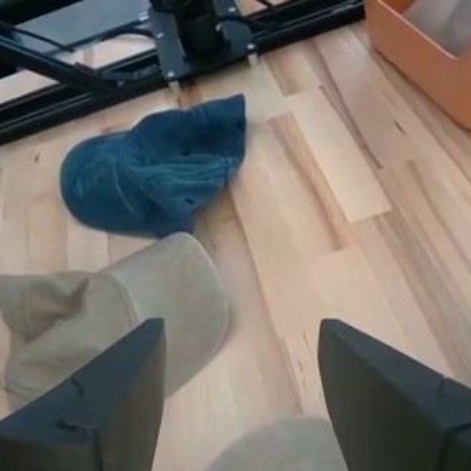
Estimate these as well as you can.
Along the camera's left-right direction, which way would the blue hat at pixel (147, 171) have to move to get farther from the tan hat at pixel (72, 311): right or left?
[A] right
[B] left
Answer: [A]
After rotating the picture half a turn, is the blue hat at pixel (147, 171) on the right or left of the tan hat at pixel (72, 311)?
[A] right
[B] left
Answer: [B]
